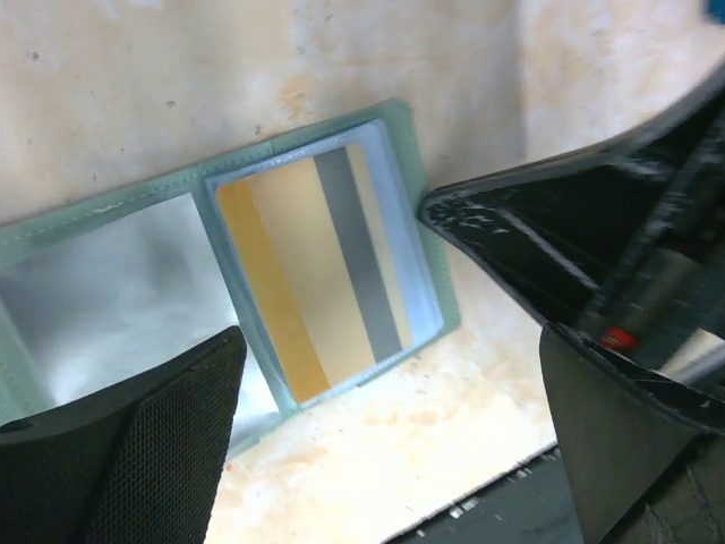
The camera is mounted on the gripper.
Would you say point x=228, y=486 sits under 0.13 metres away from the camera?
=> No
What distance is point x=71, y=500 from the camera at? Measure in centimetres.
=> 7.0 centimetres
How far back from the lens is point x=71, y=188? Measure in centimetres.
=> 15.3 centimetres
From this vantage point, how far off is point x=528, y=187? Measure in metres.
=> 0.166 metres
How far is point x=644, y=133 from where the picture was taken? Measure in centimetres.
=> 13.2 centimetres
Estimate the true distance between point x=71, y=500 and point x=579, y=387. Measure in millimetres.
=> 102 millimetres
